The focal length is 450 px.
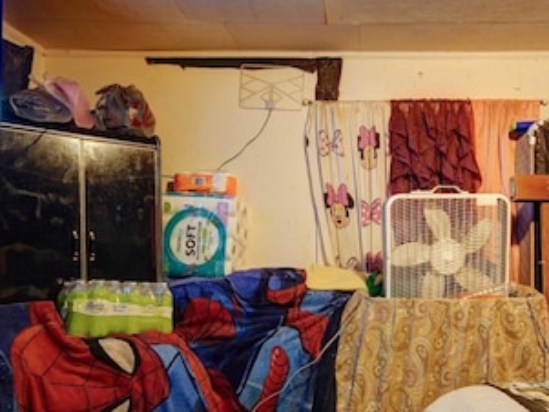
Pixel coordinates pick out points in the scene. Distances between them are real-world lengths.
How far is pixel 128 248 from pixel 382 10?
1707 millimetres

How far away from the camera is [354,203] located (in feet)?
8.81

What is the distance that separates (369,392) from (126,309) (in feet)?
3.44

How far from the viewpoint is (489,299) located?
177 cm

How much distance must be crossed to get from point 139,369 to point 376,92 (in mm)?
2020

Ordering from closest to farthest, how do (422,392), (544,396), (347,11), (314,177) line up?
(544,396) < (422,392) < (347,11) < (314,177)

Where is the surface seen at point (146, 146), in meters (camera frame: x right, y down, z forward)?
(-0.60, -0.27, 2.46)

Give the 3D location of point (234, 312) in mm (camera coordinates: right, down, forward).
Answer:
(-151, 462, 1922)

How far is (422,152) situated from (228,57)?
1.31 m

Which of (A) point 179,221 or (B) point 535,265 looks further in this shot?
(A) point 179,221

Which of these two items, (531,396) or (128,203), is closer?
(531,396)

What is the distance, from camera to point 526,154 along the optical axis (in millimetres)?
2209

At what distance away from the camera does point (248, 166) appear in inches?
114

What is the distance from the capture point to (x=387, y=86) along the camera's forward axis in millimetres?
2760

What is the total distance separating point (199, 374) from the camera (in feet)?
5.72

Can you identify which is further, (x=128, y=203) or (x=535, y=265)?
(x=128, y=203)

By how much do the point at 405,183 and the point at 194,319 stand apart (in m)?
1.43

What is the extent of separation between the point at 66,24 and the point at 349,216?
1.80 meters

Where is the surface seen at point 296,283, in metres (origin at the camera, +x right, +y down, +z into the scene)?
(0.11, 0.35, 1.97)

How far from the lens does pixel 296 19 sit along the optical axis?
8.10ft

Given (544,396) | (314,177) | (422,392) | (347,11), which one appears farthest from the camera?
(314,177)

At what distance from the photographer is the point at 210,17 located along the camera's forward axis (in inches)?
100

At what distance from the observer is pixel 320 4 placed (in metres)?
2.30
